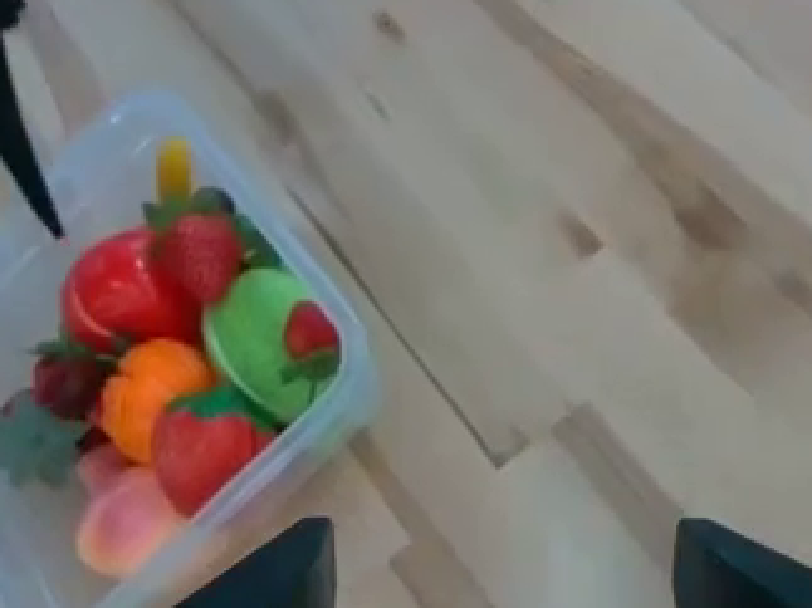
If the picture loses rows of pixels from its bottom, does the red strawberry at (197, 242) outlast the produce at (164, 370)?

yes

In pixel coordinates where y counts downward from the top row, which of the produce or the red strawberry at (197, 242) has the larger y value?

the produce

